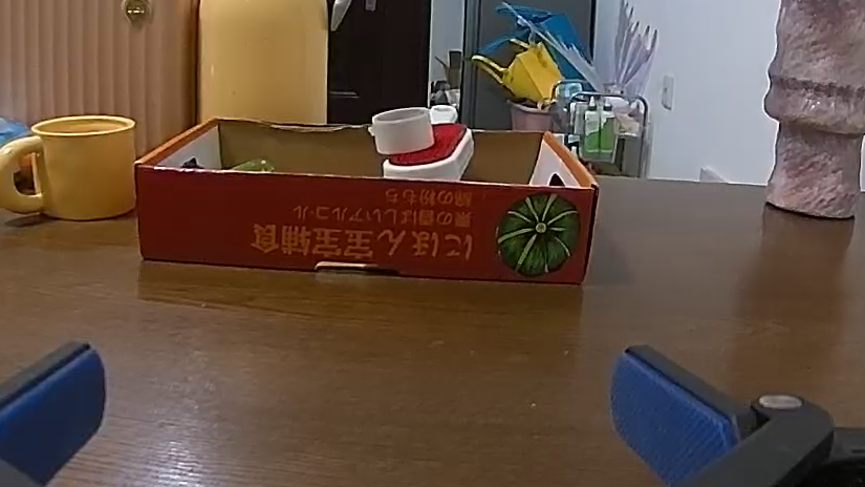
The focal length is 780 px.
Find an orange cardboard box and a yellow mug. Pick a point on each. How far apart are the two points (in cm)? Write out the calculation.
Orange cardboard box: at (359, 240), depth ~ 54.0 cm
Yellow mug: at (71, 166), depth ~ 63.6 cm
Gap across the image ~ 25.1 cm
Depth gap = 63.6 - 54.0 = 9.6 cm
Distance = sqrt(gap across the image**2 + depth gap**2) = sqrt(25.1**2 + 9.6**2) = 26.9 cm
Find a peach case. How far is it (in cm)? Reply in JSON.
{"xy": [66, 35], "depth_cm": 78.1}
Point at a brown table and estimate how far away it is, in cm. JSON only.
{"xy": [359, 355], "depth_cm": 42.6}
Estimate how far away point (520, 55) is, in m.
2.951
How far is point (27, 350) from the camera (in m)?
0.405
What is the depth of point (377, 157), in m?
0.755
